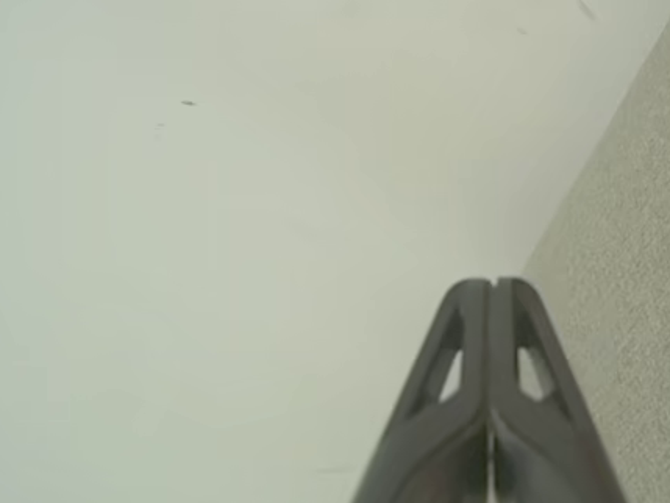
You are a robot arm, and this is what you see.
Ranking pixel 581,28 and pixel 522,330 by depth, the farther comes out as pixel 581,28.
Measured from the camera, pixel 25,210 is 0.677 m away.
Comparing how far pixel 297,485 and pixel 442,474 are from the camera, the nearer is pixel 442,474.
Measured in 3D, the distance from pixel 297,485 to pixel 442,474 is 0.802 m.
